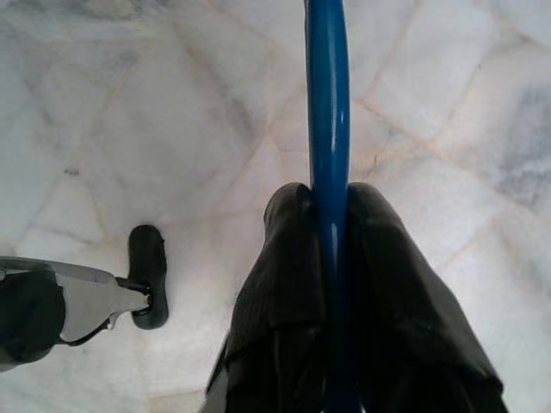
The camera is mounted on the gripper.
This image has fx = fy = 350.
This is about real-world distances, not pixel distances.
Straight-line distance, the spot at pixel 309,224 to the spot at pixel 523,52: 729 millimeters.
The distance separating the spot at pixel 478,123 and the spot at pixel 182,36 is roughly 563 millimeters.
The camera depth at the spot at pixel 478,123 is 609 millimeters.
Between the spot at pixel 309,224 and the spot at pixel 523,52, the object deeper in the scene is the spot at pixel 523,52.
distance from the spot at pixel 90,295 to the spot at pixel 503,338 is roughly 662 millimeters
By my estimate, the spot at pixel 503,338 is 607 millimeters from the camera.
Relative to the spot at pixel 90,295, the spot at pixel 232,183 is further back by 232 millimeters.
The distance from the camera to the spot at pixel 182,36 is 651 millimeters.
